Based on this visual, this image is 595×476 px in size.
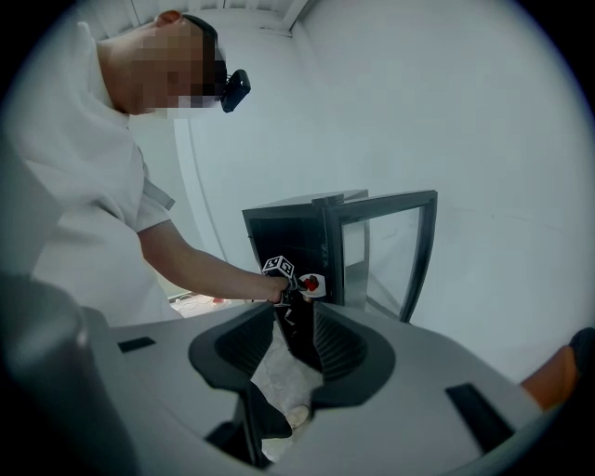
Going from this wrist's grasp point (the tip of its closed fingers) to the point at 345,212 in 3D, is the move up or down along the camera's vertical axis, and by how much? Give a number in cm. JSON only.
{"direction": "up", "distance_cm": 10.1}

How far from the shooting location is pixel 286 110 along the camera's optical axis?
0.784 m

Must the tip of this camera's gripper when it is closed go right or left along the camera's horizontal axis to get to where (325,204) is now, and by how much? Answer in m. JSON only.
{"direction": "right", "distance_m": 0.063}

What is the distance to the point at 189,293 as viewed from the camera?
1062 millimetres

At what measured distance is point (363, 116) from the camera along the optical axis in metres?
0.601

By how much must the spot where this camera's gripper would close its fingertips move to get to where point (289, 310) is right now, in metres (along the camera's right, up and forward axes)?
(-0.036, -0.361, 0.622)

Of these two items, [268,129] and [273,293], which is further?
[268,129]

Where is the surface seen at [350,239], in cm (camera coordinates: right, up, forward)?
(12.0, -0.6, 30.3)

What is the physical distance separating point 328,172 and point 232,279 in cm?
98.2

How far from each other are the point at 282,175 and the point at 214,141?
1.618 feet

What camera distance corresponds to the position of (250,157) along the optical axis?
80.8 centimetres

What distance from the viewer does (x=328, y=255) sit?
0.286 meters

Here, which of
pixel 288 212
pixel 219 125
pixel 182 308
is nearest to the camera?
pixel 288 212

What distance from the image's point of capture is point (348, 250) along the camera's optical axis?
0.309 metres

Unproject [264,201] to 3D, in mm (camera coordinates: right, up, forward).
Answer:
(-222, 240, 920)

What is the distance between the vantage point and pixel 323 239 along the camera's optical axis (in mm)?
284

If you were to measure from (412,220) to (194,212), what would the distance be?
1.121 metres

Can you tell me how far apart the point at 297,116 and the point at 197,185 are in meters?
0.819

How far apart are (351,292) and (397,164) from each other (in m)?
0.667

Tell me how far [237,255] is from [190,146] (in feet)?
2.584

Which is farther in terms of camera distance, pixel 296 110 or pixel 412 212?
pixel 296 110

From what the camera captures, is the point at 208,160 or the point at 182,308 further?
the point at 182,308

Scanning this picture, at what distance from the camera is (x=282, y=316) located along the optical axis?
2.354 ft

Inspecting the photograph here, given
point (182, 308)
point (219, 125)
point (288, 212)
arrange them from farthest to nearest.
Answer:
point (182, 308)
point (219, 125)
point (288, 212)

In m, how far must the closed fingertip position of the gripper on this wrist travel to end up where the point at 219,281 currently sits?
0.286

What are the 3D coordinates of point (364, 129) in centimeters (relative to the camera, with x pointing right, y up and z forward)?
(38.7, 61.3, 64.3)

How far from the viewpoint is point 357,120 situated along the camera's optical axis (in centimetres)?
64.9
